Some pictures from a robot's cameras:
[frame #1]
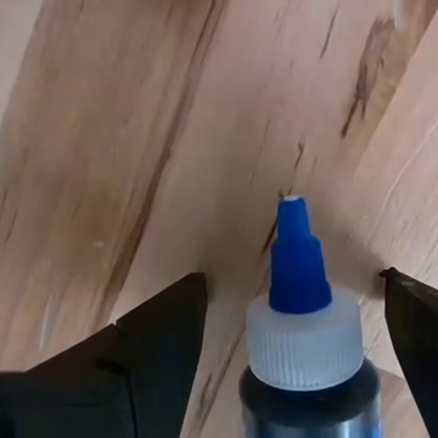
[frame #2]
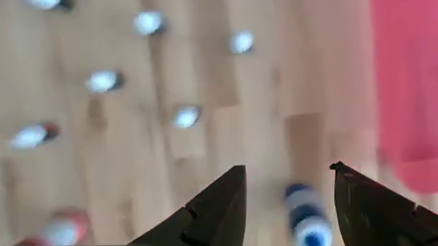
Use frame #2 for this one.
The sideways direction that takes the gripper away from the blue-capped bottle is left.
